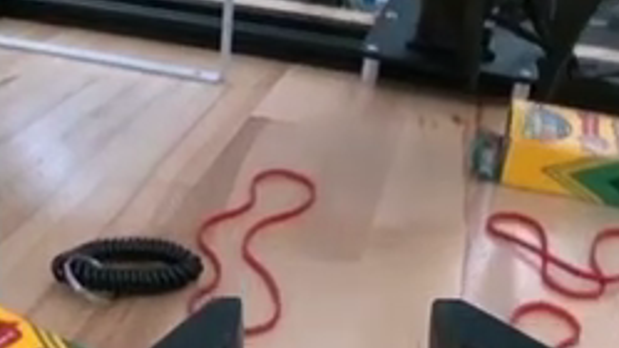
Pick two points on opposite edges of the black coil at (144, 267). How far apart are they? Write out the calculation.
Physical span ≈ 6.0 cm
Endpoints: (53, 267), (202, 267)
Apparent span = 202 − 53 = 149 px
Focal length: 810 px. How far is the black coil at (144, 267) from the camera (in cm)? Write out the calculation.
Depth = focal length × physical span ÷ apparent span = 810 × 6.0 ÷ 149 = 32.6 cm
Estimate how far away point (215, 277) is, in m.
0.34
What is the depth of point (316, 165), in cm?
45.5
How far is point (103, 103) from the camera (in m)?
0.51
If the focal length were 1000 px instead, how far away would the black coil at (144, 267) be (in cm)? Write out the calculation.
Depth = focal length × physical span ÷ apparent span = 1000 × 6.0 ÷ 149 = 40.3 cm
